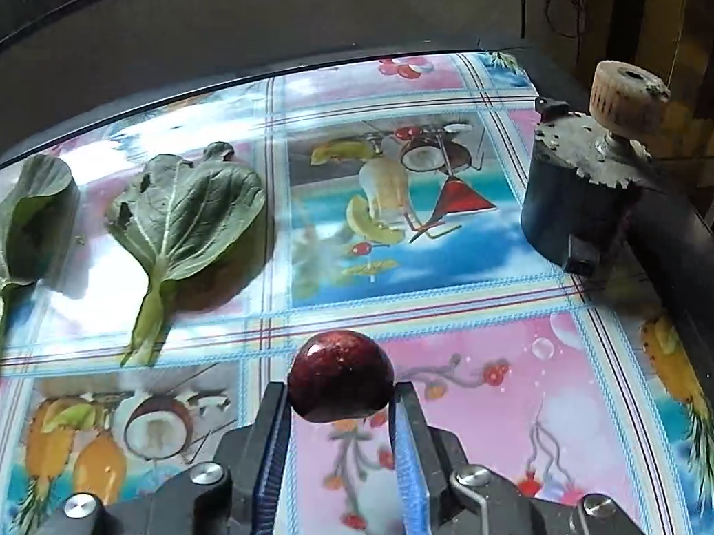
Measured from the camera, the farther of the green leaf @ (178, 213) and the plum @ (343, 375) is the green leaf.
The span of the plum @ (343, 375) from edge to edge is 0.030 meters.
